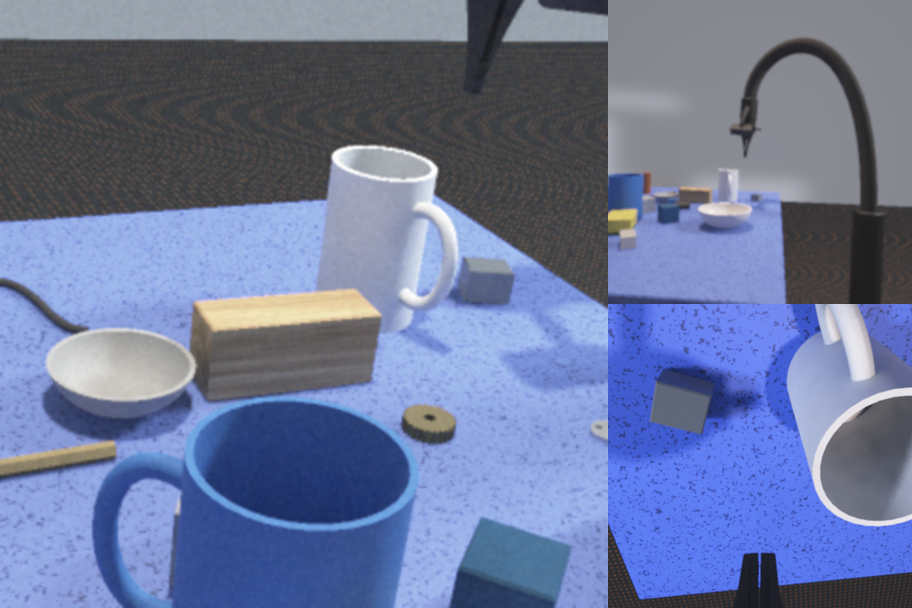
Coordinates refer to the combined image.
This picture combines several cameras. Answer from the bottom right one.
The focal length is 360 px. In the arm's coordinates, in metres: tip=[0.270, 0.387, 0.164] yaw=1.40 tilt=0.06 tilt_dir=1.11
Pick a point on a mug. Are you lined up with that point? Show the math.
Mug: pixel (884, 438)
Going straight down, the gripper lands at: (751, 386)
Gap right in the image: about 0.079 m
Gap up in the image: about -0.020 m
Image right, in the arm's axes = (cos(yaw), sin(yaw)) = (cos(1.40), sin(1.40)) = (0.170, 0.985)
Image up, in the arm's axes = (-sin(yaw), cos(yaw)) = (-0.985, 0.170)
Move = gap right * image right + gap up * image up = 0.079 * (0.170, 0.985) + (-0.020) * (-0.985, 0.170) = (0.033, 0.074) m
New position = tip + move = (0.270, 0.387) + (0.033, 0.074) = (0.303, 0.461) m
Distance to move = sqrt(0.033^2 + 0.074^2) = 0.081 m
Lined up (within 0.02 m)? 0.081 >= 0.02, so no
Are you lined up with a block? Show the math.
Block: pixel (681, 401)
Going straight down, the gripper lands at: (751, 386)
Gap right in the image: about -0.042 m
Gap up in the image: about 0.001 m
Image right, in the arm's axes = (cos(yaw), sin(yaw)) = (cos(1.40), sin(1.40)) = (0.170, 0.985)
Image up, in the arm's axes = (-sin(yaw), cos(yaw)) = (-0.985, 0.170)
Move = gap right * image right + gap up * image up = -0.042 * (0.170, 0.985) + 0.001 * (-0.985, 0.170) = (-0.008, -0.041) m
New position = tip + move = (0.270, 0.387) + (-0.008, -0.041) = (0.262, 0.346) m
Distance to move = sqrt((-0.008)^2 + (-0.041)^2) = 0.042 m
Lined up (within 0.02 m)? 0.042 >= 0.02, so no
